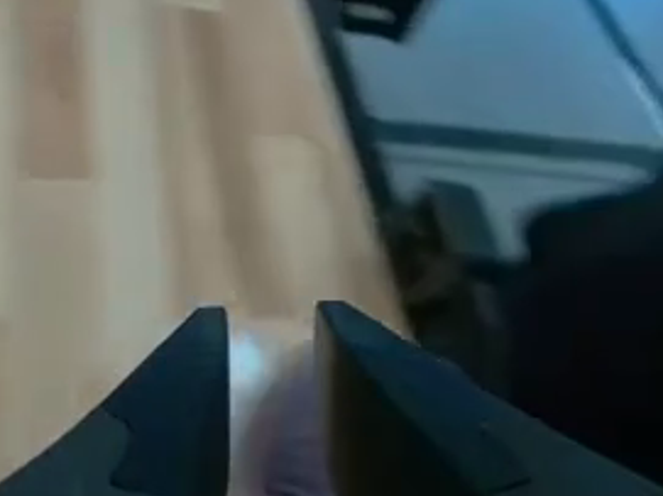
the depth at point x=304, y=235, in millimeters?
approximately 396mm
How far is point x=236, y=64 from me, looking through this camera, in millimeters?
approximately 449mm
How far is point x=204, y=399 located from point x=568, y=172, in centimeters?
approximately 172.0cm
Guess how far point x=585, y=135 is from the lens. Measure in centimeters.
approximately 180.5cm
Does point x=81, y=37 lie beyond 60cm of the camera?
no
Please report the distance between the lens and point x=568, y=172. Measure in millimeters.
approximately 1717mm
